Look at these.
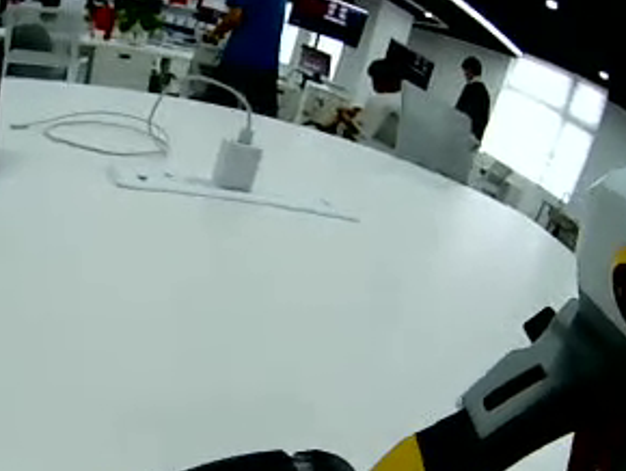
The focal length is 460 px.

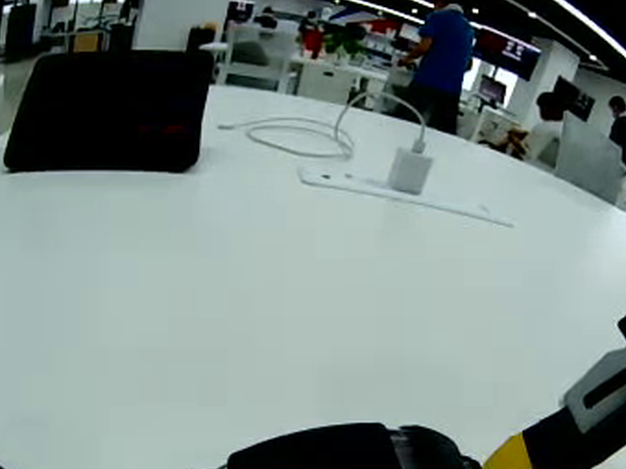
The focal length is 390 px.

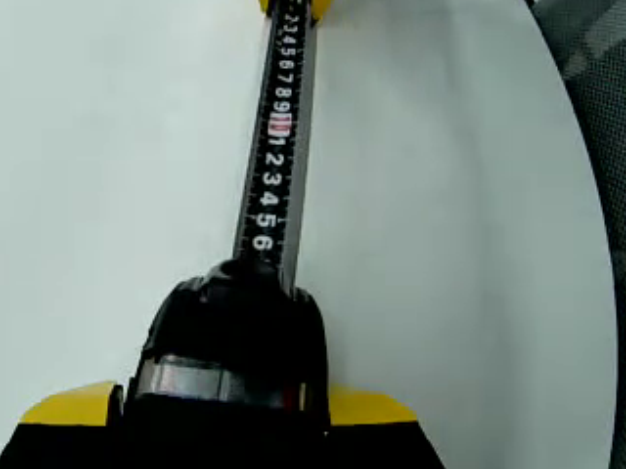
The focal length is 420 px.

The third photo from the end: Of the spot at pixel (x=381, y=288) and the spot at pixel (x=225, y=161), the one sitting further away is the spot at pixel (x=225, y=161).
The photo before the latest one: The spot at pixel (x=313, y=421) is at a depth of 0.170 metres.
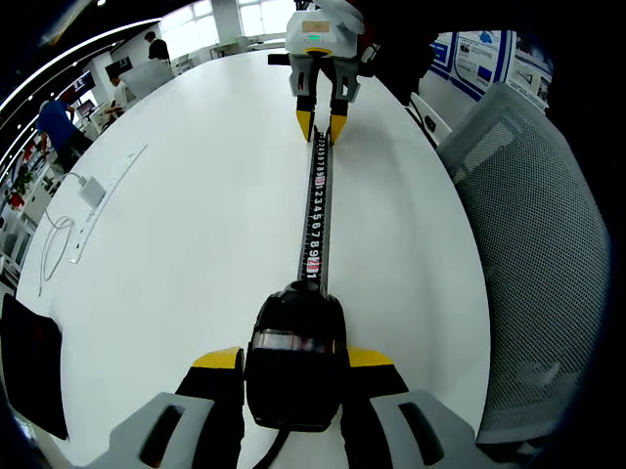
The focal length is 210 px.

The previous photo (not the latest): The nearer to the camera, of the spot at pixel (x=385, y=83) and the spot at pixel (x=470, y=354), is the spot at pixel (x=470, y=354).
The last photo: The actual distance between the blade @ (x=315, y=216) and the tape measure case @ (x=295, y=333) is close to 0.145 metres.
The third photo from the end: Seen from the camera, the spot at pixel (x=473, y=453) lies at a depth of 0.167 metres.
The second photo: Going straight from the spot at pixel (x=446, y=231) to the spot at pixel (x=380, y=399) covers 0.260 metres.
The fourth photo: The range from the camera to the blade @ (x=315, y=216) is 0.207 metres.
